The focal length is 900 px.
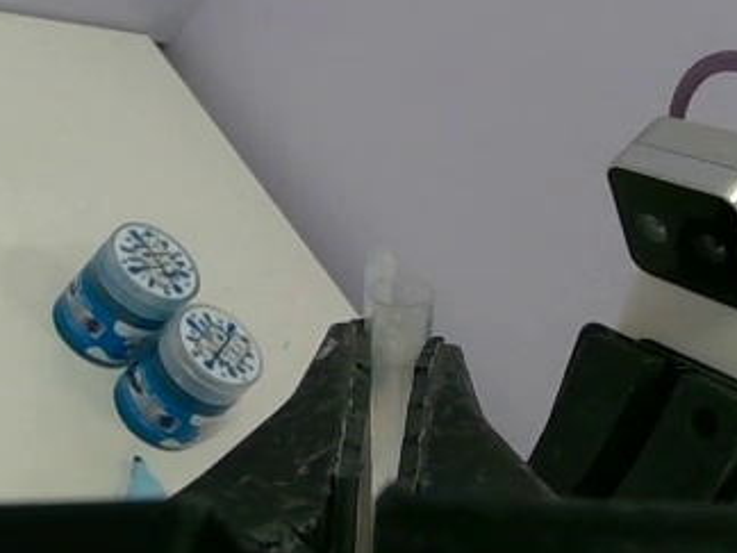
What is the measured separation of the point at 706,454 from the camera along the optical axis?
0.207 m

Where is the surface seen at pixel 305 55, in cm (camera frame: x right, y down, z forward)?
(-6.0, -21.7, 88.3)

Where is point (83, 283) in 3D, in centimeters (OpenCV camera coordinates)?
(-17.5, 0.4, 56.5)

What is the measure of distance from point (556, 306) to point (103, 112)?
425 mm

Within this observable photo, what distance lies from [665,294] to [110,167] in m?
0.571

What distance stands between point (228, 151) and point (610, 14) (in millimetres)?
378

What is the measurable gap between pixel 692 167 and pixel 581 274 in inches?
22.74

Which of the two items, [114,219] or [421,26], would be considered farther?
[421,26]

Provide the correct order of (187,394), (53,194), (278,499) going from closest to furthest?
(278,499)
(187,394)
(53,194)

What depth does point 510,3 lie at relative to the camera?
0.780 m

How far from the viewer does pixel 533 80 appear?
779 mm

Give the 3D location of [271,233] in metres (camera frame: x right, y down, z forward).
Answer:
(-0.087, -0.040, 0.831)

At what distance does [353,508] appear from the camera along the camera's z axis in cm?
8.6

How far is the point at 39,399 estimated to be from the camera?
0.530 metres

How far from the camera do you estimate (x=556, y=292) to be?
0.792 metres

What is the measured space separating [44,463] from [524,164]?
1.554 ft

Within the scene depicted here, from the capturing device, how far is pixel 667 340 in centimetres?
23.6

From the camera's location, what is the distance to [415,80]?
832 millimetres

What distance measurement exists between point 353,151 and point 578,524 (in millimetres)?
848

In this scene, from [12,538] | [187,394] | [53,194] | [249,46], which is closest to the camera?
[12,538]

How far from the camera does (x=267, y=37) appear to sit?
2.959 ft

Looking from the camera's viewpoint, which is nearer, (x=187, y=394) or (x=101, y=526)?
(x=101, y=526)

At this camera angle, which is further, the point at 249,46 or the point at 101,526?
the point at 249,46
